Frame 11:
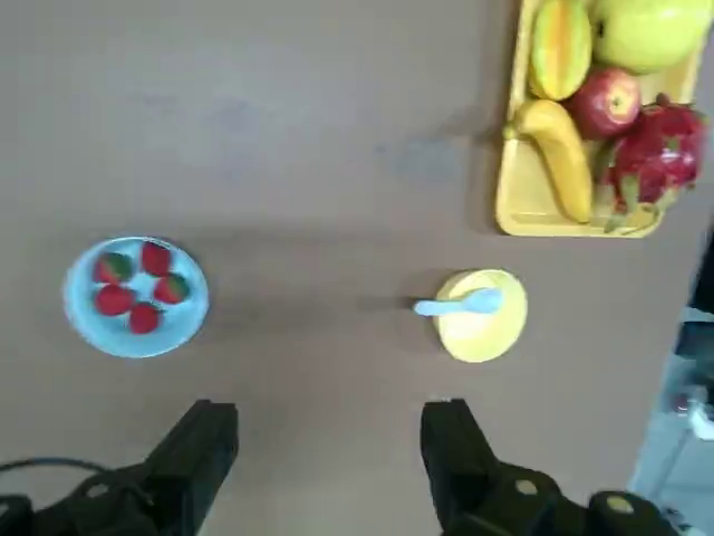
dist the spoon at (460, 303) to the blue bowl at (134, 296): 0.355 meters
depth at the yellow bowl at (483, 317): 0.569 meters
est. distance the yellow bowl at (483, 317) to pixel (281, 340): 0.263 meters
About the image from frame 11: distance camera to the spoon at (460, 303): 0.512 meters
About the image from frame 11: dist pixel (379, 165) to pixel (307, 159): 0.083 meters
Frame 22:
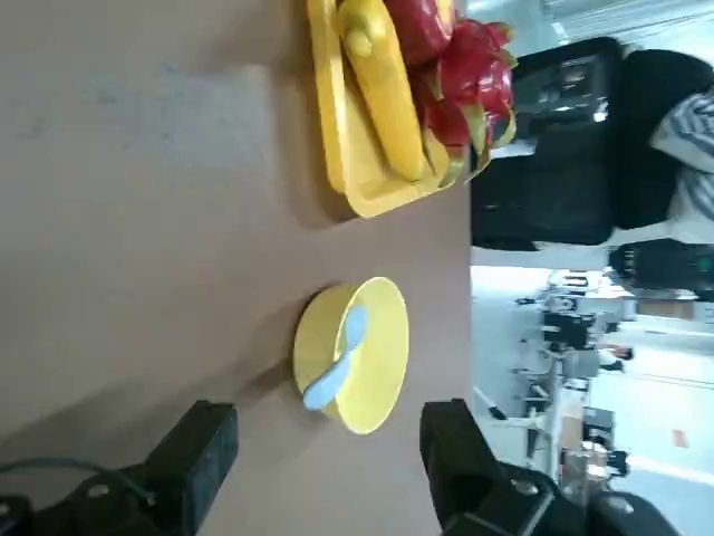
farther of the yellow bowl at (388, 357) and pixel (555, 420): Pixel (555, 420)
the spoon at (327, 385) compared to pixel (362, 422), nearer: The spoon at (327, 385)
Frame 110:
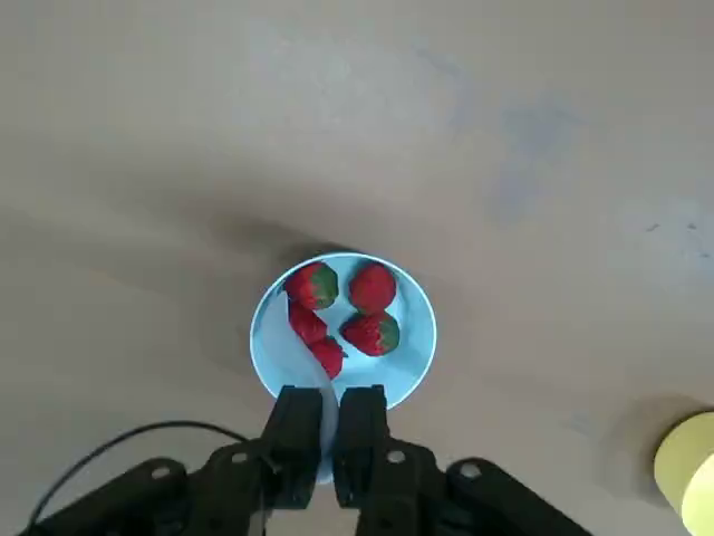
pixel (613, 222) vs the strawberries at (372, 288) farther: Pixel (613, 222)
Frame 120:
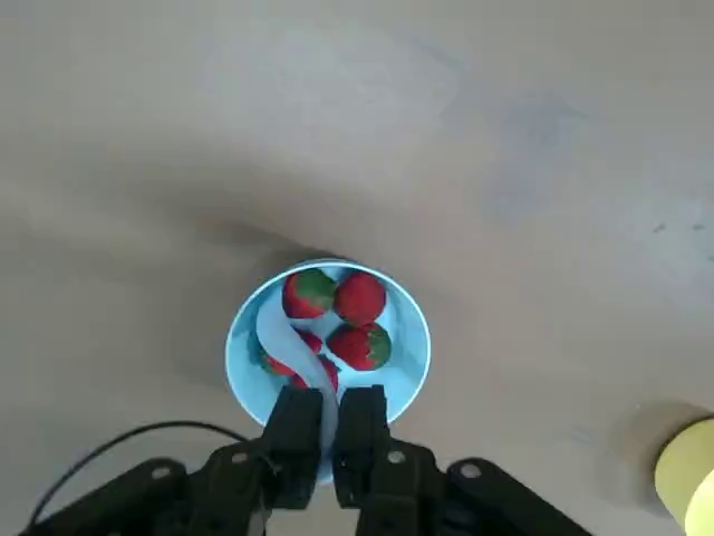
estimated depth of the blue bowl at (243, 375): 0.254 meters
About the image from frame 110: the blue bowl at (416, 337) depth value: 0.299 meters
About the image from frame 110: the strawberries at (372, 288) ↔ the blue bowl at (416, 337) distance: 0.049 meters
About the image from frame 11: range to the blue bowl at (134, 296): 0.432 meters
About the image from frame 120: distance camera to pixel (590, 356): 0.342 meters
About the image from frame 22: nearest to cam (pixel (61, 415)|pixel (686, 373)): Pixel (61, 415)
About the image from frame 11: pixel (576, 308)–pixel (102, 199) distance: 0.615 meters
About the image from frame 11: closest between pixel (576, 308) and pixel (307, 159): Pixel (307, 159)
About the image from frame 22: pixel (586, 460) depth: 2.265 meters
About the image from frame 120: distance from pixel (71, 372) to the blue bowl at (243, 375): 0.122 meters
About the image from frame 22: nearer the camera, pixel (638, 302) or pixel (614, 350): Pixel (638, 302)
